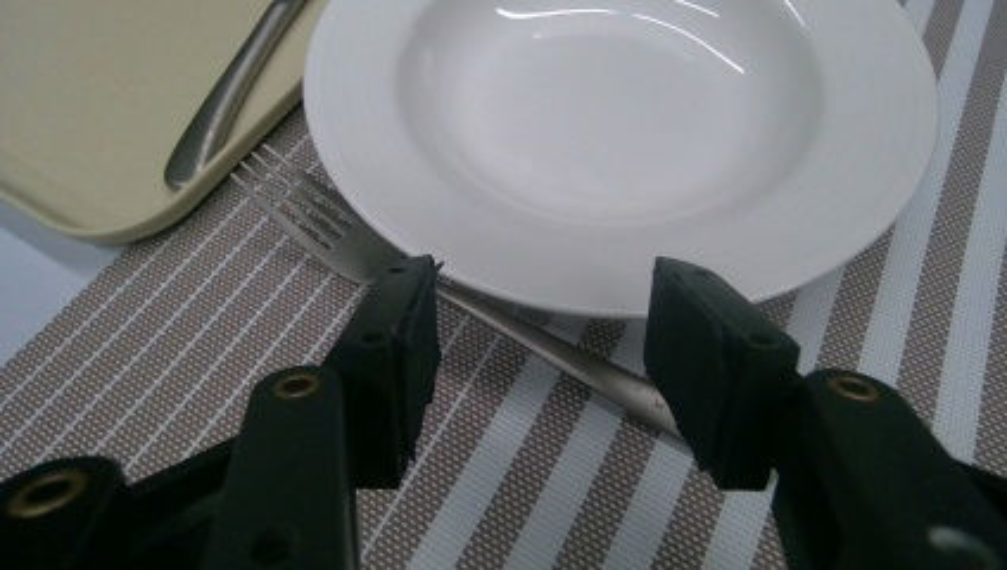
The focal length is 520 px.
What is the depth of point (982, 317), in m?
0.169
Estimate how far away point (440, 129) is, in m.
0.192
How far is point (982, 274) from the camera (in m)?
0.176
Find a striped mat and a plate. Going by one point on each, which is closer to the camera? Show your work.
Striped mat: pixel (143, 357), depth ~ 17.1 cm
Plate: pixel (618, 143), depth ~ 20.2 cm
Comparison: 17.1 < 20.2
Answer: striped mat
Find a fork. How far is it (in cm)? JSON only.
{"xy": [357, 250], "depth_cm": 18.5}
